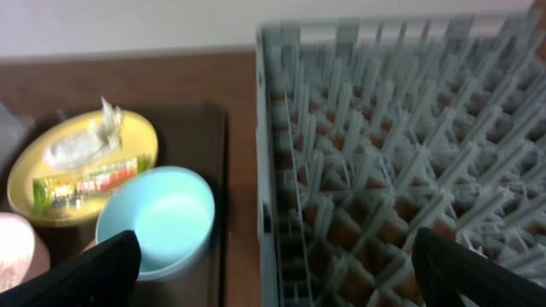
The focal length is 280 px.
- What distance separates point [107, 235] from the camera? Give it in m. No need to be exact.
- approximately 0.27 meters
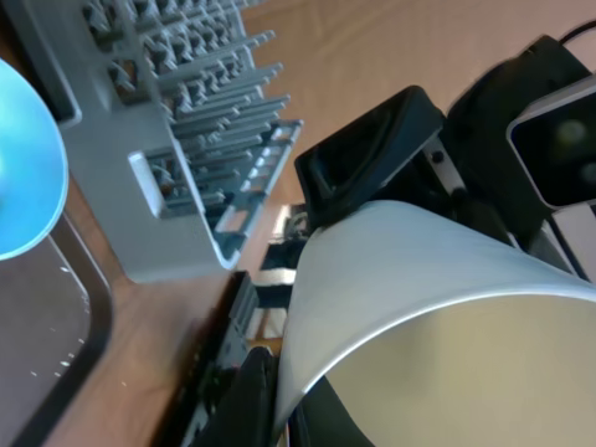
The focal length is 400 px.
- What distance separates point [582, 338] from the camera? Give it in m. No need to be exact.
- approximately 0.11 meters
